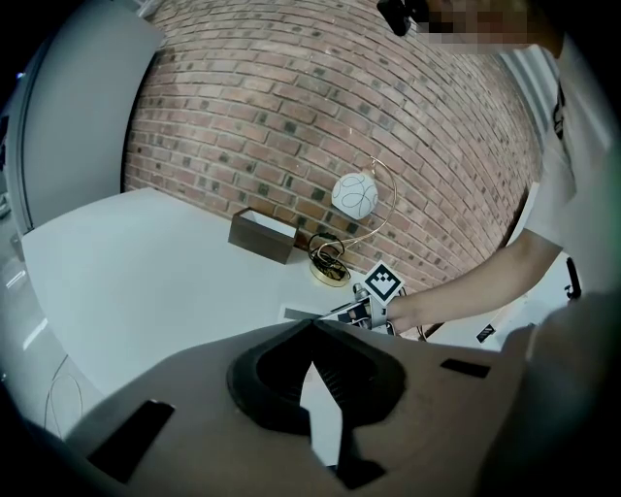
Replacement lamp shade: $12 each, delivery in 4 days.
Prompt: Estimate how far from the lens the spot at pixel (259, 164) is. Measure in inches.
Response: About 18.1 inches.

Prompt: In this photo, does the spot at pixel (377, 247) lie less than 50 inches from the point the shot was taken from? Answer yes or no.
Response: Yes.

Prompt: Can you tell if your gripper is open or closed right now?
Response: No, my gripper's jaws aren't clear enough in this view to tell.

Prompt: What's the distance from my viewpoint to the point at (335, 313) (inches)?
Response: About 9.9 inches.

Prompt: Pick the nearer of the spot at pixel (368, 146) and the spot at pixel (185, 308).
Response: The spot at pixel (185, 308).

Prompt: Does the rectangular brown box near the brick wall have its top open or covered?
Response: Open

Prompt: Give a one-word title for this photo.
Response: Workspace

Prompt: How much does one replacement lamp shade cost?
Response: One replacement lamp shade costs $12.

